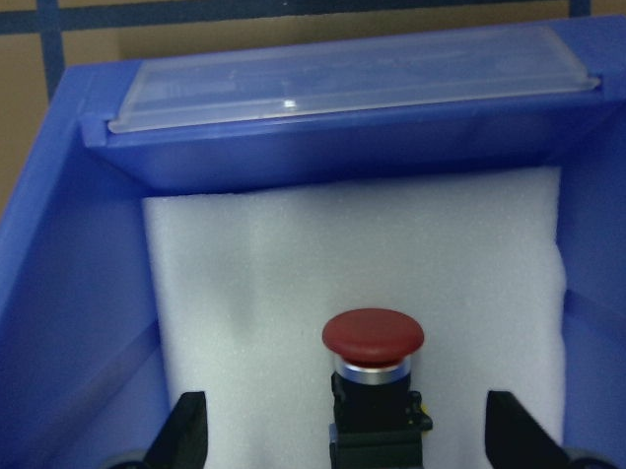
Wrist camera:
Distance of the surface at (341, 216) from the lens, in cm?
18.9 cm
Give me the range from the camera to the surface at (518, 63). Use cm.
15.3 cm
Where along the depth axis is the surface at (516, 211), counting from the camera, in cm?
18.6 cm
I want to know how far the surface at (335, 312) is from the camera. Use cm.
19.5 cm
What's the length of the vector from the surface at (516, 211) to the surface at (188, 311), in cm?
14.3 cm
Please tell me the depth of the surface at (243, 219) as seen from the camera. Use cm.
18.9 cm
How far is the surface at (188, 311) from me, looking through this camera, in cm?
19.5 cm
How far into the scene is the surface at (540, 325), counting from the camera, in cm?
19.4 cm
